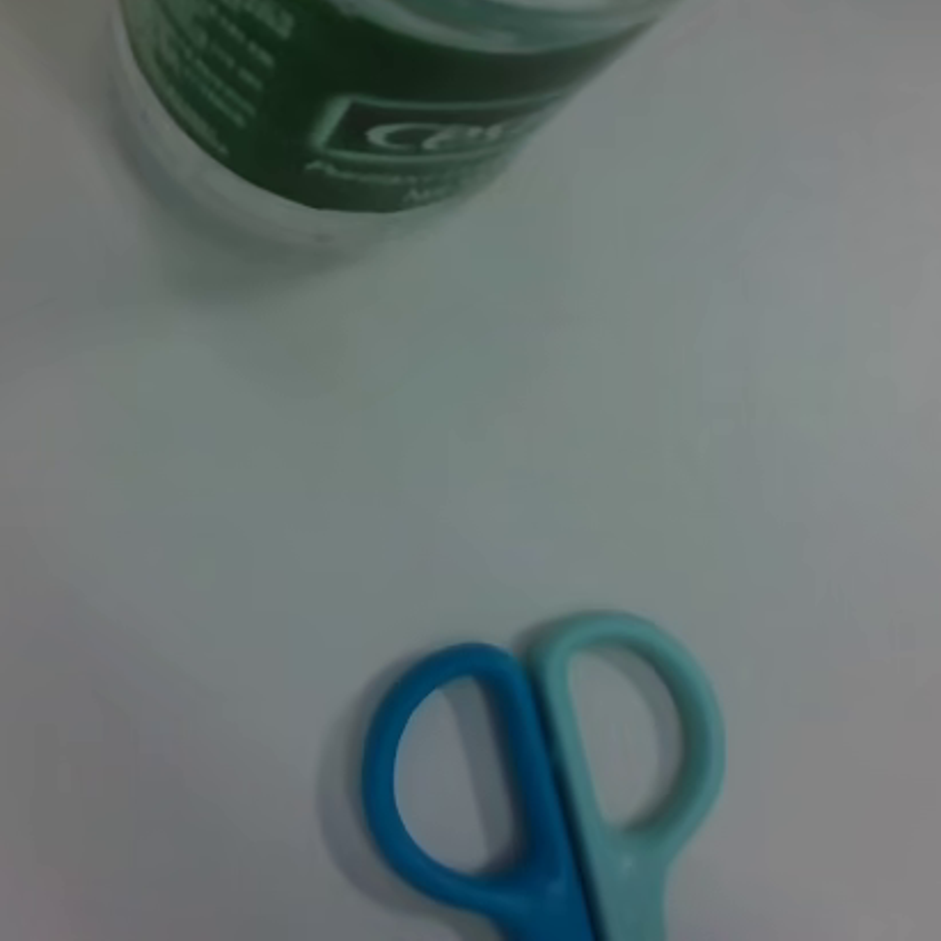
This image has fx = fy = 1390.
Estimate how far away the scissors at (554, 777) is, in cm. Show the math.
True span: about 5.3 cm
Edges: (362, 777), (722, 777)
Apparent span = 722 - 362 = 360 px
Distance = focal length * true span / apparent span = 1390 * 5.3 / 360 = 20.5 cm
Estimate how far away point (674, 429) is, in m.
0.211
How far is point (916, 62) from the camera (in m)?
0.229
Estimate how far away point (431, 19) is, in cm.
12.1
